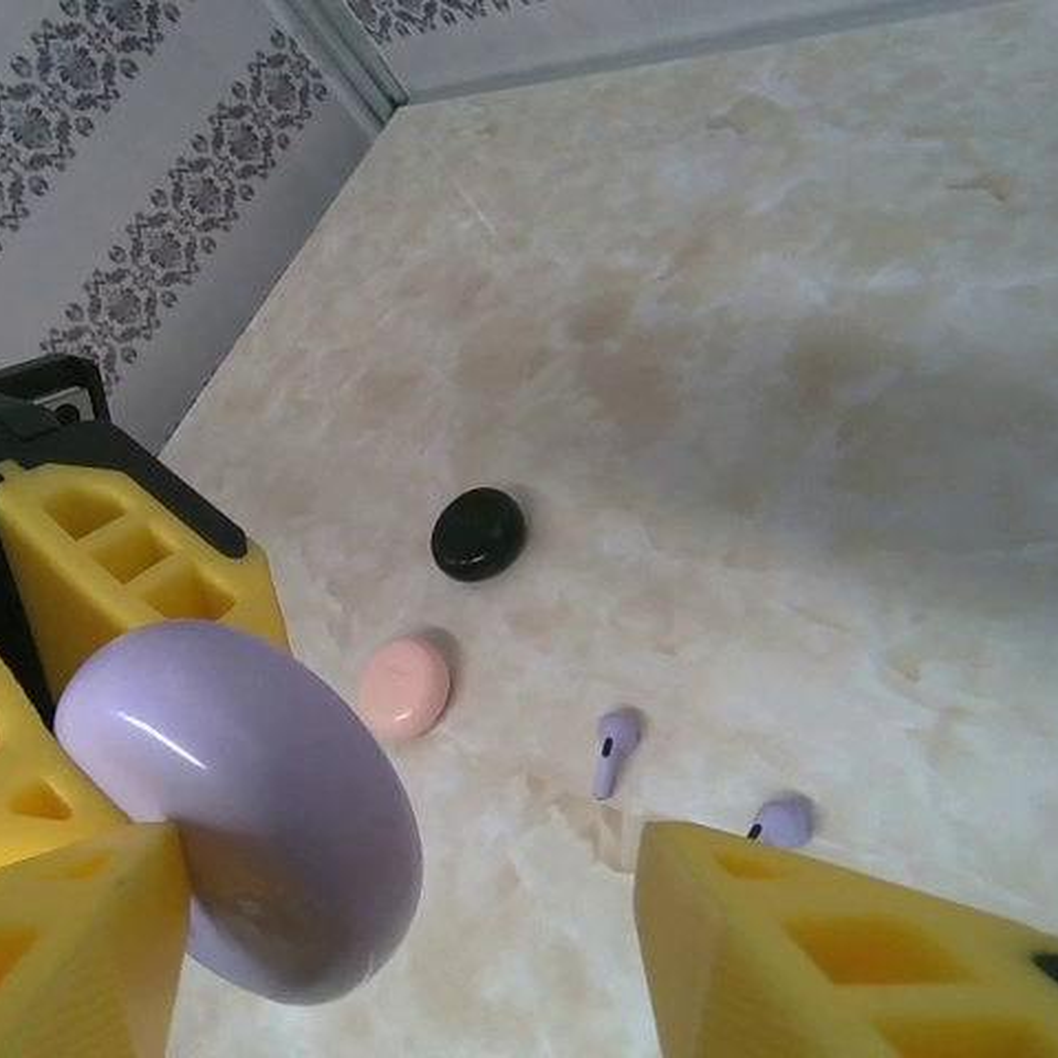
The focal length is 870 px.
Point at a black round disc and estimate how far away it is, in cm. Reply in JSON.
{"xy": [481, 530], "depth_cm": 41.7}
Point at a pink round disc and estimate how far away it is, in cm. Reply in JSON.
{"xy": [402, 693], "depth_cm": 39.9}
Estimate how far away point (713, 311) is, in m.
0.422
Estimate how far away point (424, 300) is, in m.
0.581
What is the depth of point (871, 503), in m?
0.327
